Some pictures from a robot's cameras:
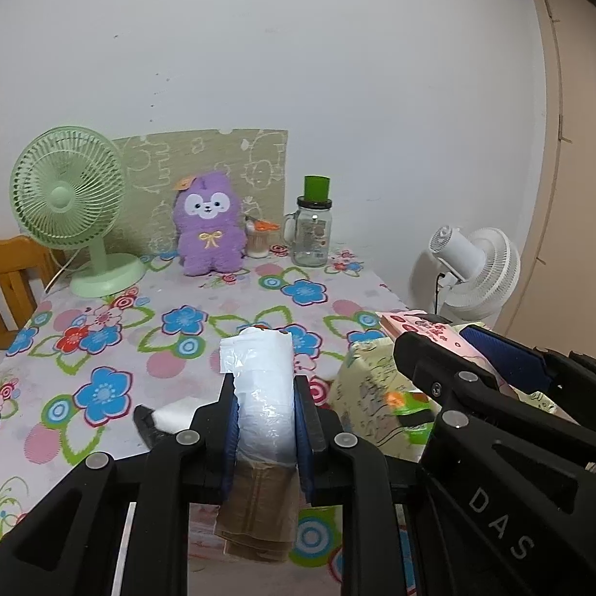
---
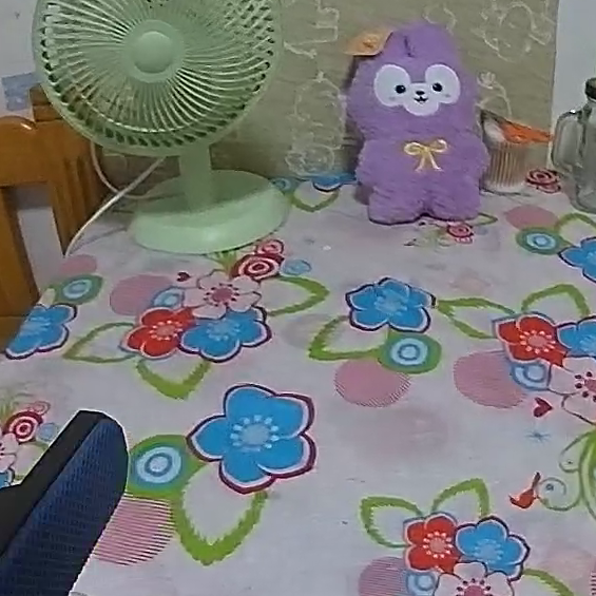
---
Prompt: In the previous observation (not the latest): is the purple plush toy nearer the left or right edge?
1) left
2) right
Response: 1

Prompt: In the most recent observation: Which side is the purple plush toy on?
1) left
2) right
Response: 2

